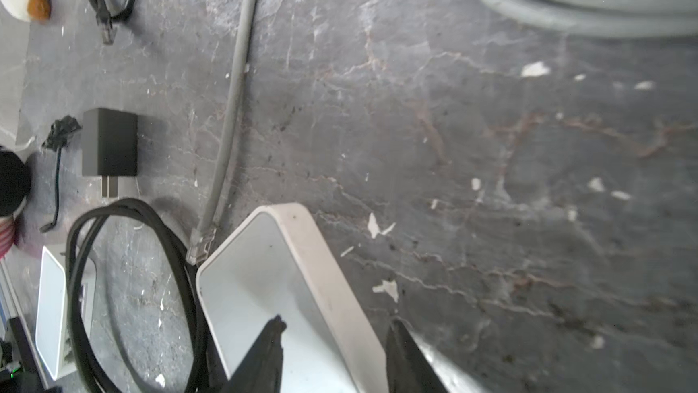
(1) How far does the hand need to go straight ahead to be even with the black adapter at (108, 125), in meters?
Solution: around 0.143m
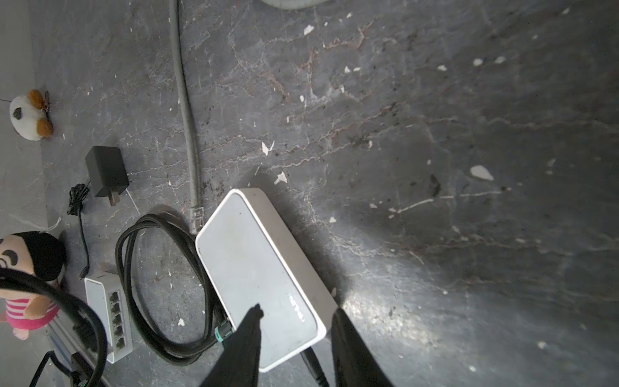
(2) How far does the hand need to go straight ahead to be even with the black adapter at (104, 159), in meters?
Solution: around 0.187m
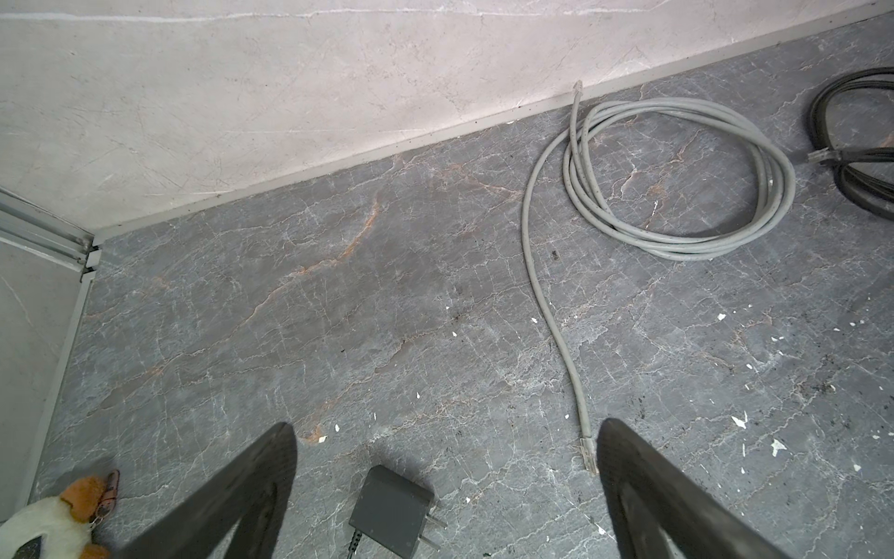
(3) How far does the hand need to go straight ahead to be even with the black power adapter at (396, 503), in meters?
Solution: around 0.064m
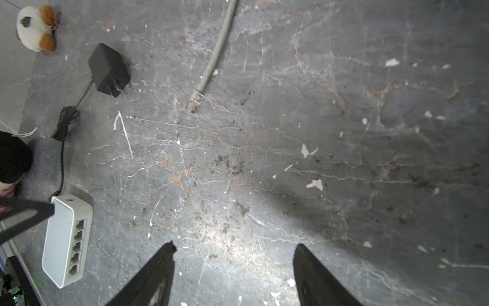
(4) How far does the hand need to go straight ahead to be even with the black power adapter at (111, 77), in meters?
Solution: around 0.170m
